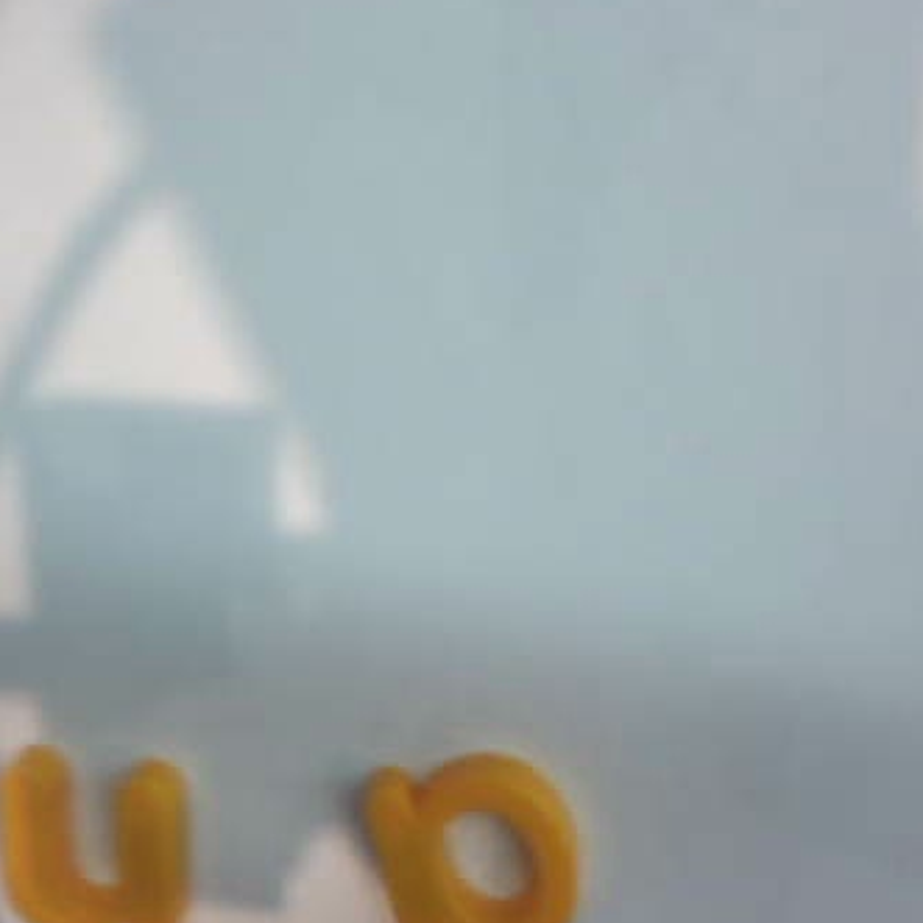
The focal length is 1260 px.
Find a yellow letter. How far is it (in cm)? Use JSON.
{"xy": [444, 916], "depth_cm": 14.9}
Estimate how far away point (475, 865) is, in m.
0.149
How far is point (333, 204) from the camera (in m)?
0.128
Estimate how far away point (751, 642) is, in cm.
13.6
